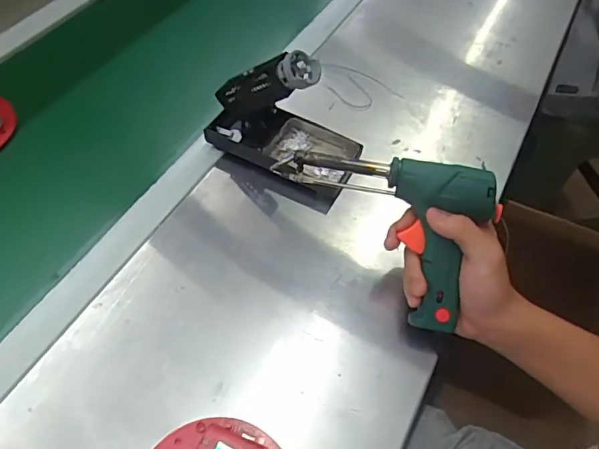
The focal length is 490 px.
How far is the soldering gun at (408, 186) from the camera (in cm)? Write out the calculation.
Edge pixels: (274, 171), (490, 171)
Actual size ≈ 19.0 cm
Size in the image = 490 − 274 = 216 px
Distance = focal length × actual size / size in the image = 490 × 19.0 / 216 = 43.1 cm
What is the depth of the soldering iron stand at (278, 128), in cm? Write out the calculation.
Edge pixels: (237, 74), (358, 158)
Actual size ≈ 15.5 cm
Size in the image = √((358 − 237)² + (158 − 74)²) = 147 px
Distance = focal length × actual size / size in the image = 490 × 15.5 / 147 = 51.7 cm
